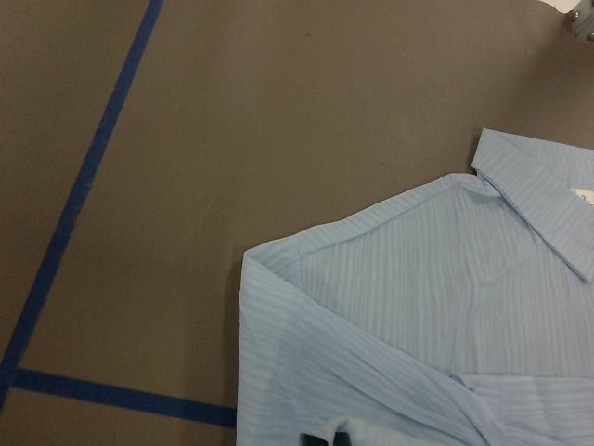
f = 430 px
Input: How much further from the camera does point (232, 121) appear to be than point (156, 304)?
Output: about 2.1 inches
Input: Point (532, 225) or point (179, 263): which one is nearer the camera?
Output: point (179, 263)
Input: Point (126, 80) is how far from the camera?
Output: about 12.1 inches
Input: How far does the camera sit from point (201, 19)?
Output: about 13.3 inches
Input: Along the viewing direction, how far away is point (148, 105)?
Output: about 11.9 inches
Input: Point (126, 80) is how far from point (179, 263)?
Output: about 5.5 inches
